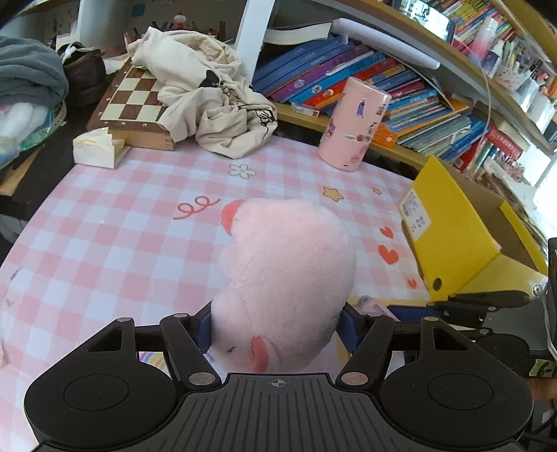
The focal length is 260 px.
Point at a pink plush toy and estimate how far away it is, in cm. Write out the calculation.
Position in the image: (289, 264)
Endpoints: (228, 284), (351, 288)
Span in pixels = √((351 - 228)² + (288 - 284)²) = 123 px
True span ≈ 6.0 cm
Distance = focal length × true span / span in pixels = 260 × 6.0 / 123 = 12.7 cm
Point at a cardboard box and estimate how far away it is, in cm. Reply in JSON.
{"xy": [469, 242], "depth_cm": 24.8}
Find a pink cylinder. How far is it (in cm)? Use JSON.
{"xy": [360, 109], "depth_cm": 36.5}
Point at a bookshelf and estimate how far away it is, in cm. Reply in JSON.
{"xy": [399, 153], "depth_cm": 52.4}
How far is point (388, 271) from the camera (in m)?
0.307
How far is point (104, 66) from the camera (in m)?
0.289
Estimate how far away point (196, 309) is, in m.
0.208
